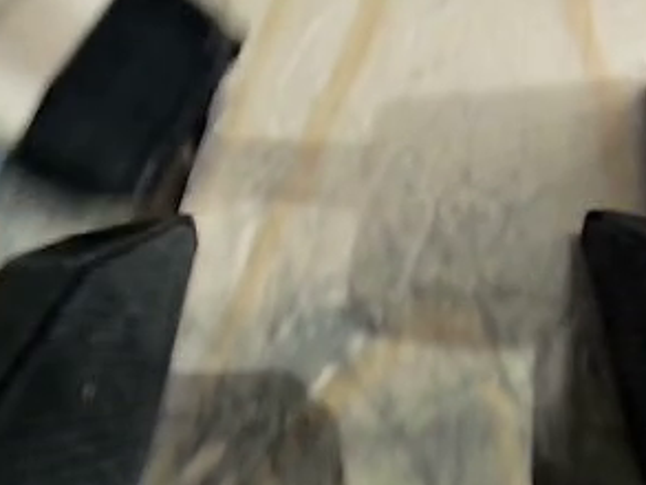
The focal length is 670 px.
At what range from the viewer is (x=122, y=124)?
100mm

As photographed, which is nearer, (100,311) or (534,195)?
(100,311)

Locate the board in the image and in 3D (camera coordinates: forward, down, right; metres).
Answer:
(424,93), at (0.112, -0.025, 0.017)

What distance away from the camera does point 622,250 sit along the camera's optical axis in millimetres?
83

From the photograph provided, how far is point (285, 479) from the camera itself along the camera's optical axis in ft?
0.297

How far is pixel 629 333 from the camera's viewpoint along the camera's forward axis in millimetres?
81

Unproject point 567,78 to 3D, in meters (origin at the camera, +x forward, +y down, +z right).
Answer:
(0.109, -0.028, 0.041)

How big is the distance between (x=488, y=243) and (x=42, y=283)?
0.199 ft

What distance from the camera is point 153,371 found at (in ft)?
0.283

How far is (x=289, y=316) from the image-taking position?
97 mm

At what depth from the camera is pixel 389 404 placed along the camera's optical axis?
9.0cm

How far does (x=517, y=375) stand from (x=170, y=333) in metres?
0.047

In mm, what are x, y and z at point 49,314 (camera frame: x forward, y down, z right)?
(67, 7, -26)

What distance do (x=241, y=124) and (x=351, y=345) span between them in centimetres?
4.4

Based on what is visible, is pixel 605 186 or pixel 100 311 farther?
pixel 605 186

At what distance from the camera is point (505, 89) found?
0.360 feet

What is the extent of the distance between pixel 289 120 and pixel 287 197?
15 mm
